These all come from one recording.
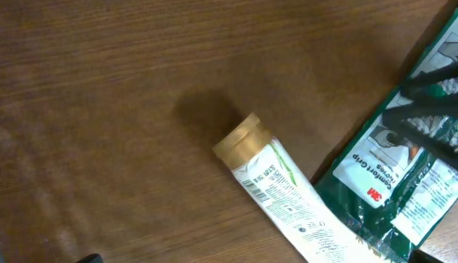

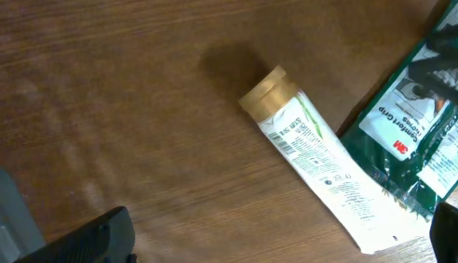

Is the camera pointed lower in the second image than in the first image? yes
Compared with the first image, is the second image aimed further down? yes
